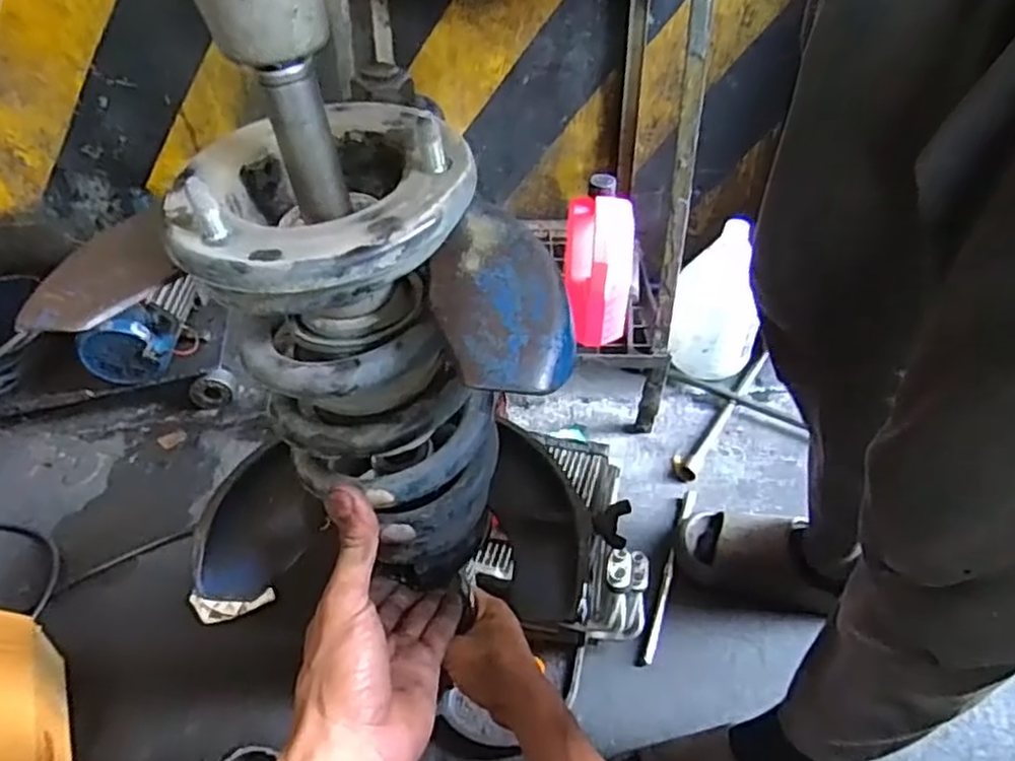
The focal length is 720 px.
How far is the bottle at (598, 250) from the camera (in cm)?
107.6
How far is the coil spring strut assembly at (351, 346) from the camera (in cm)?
39.2
